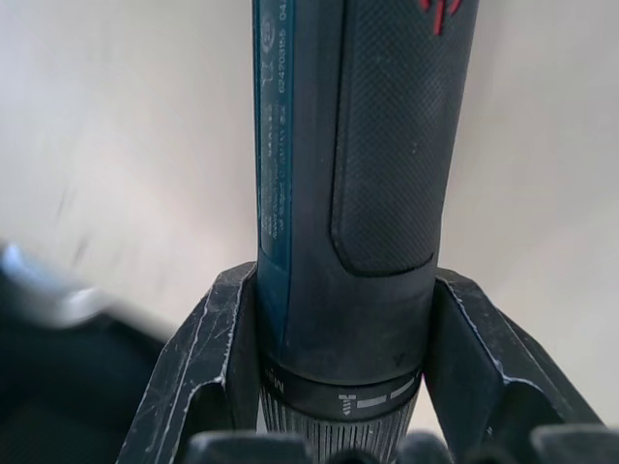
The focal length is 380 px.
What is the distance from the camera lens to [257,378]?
0.268 ft

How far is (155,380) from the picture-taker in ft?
0.197

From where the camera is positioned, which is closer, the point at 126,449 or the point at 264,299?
the point at 126,449

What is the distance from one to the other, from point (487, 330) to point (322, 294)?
0.095ft

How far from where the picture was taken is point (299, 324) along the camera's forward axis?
0.069 meters

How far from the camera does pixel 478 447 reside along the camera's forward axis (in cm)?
6.3

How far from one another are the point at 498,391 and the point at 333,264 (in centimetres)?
3.2

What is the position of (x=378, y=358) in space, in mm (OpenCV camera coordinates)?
(13, 24, 71)

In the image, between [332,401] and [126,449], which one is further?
[332,401]

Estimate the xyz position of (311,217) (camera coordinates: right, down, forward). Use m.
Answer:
(0.000, -0.002, 0.062)

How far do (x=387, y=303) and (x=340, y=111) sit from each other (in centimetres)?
3.4

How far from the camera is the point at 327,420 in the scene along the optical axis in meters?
0.076

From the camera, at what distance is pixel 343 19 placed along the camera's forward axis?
0.053 metres

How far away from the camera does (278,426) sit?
84 millimetres

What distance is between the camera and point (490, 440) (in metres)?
0.062

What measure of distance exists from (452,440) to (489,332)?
0.025 meters

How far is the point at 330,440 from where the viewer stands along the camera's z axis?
7.7 cm

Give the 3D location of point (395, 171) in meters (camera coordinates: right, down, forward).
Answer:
(0.013, -0.009, 0.060)

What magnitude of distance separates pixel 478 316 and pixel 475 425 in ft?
0.061

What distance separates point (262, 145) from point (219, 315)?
0.104 ft
